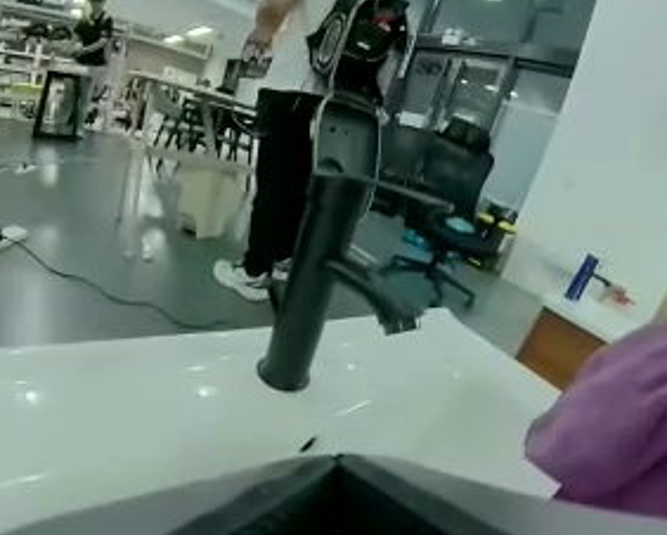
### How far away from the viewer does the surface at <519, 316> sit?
~88 inches

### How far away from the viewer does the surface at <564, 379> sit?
~35 inches

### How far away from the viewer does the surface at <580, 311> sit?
~38 inches

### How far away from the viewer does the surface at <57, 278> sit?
~40 inches

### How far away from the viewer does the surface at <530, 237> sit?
~116 inches

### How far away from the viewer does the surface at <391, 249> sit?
~93 inches

